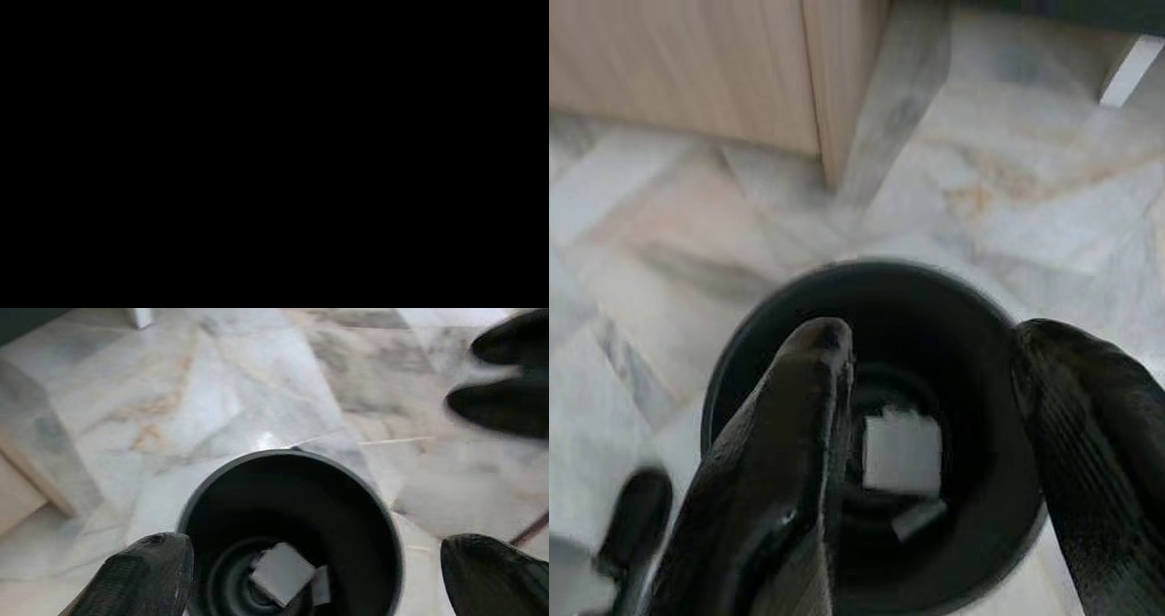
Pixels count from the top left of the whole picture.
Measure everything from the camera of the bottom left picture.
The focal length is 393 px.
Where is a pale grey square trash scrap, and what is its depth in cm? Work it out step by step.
Position in the image: (284, 574)
Endpoints: (264, 591), (299, 553)
Span in the image = √((299 - 264)² + (591 - 553)²) = 52 px
Actual span ≈ 10.1 cm
Depth = focal length · actual span / span in the image = 393 · 10.1 / 52 = 76.3 cm
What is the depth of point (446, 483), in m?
0.944
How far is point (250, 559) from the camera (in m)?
0.769
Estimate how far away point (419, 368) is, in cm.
105.5
